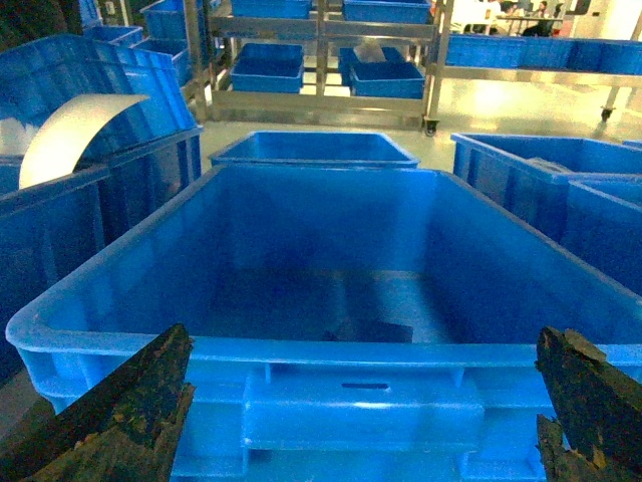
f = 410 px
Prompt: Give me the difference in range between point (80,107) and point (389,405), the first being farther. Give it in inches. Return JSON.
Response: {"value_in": 13.2}

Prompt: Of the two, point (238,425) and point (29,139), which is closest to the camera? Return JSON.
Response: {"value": "point (238,425)"}

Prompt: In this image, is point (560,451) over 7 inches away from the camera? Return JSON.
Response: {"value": false}

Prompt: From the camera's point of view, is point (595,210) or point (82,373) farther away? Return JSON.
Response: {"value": "point (595,210)"}

